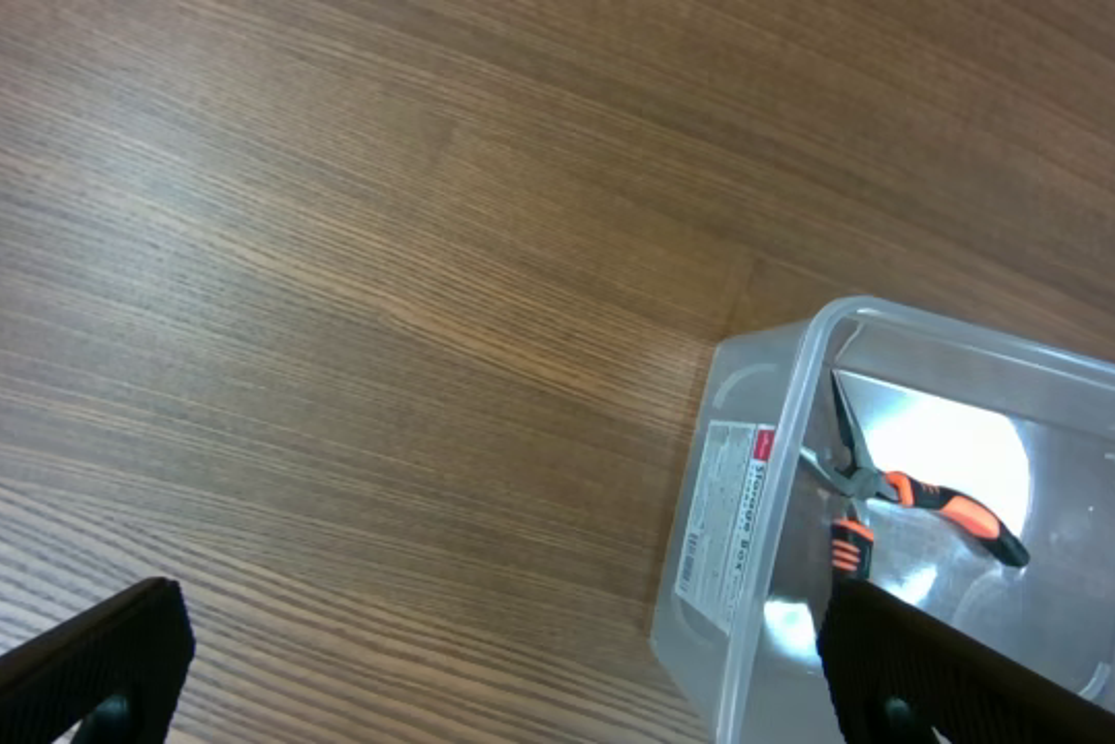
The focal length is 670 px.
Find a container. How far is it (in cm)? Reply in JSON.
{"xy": [1008, 420], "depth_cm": 36.4}
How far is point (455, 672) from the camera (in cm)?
31.5
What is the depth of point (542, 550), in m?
0.32
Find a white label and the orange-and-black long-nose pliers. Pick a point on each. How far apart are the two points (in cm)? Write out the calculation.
White label: at (738, 445), depth: about 27.6 cm
Orange-and-black long-nose pliers: at (862, 482), depth: about 33.4 cm
Gap in the image plane: about 8.6 cm
Depth gap = 33.4 - 27.6 = 5.8 cm
Distance = sqrt(gap in the image plane^2 + depth gap^2) = sqrt(8.6^2 + 5.8^2) = 10.4 cm
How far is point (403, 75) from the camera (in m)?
0.31
